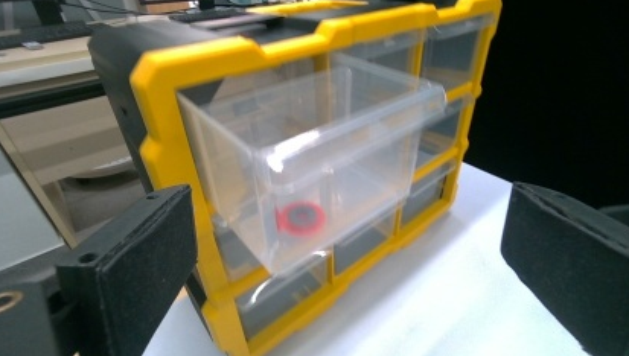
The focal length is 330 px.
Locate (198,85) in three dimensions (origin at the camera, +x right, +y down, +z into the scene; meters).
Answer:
(-0.068, -0.054, 0.194)

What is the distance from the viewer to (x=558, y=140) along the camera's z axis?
95.3 cm

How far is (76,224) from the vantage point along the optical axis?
4.792 ft

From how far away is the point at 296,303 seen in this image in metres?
0.374

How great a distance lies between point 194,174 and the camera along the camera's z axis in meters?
0.206

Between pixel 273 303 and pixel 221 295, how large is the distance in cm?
8.8

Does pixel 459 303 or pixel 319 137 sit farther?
pixel 459 303

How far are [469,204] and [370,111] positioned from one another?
18.20 inches

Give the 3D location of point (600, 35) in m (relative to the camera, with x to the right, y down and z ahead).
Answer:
(0.688, -0.343, 0.789)

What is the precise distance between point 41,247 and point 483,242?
1501mm

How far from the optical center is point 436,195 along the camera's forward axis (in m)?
0.514

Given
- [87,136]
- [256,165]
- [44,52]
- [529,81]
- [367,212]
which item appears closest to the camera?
[256,165]

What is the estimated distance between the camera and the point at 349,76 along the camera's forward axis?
0.235 metres

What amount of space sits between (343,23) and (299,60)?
4.2cm

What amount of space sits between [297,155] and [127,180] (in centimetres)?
187.6

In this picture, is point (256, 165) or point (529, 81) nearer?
point (256, 165)

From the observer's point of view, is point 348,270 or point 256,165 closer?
point 256,165

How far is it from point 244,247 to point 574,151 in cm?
103.7

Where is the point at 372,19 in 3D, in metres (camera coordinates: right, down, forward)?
(0.046, -0.126, 0.261)

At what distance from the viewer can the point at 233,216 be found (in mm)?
190

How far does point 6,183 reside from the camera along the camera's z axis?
109.1cm

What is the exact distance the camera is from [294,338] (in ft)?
1.209

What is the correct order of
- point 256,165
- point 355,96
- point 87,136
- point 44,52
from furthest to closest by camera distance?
point 87,136 > point 44,52 > point 355,96 > point 256,165
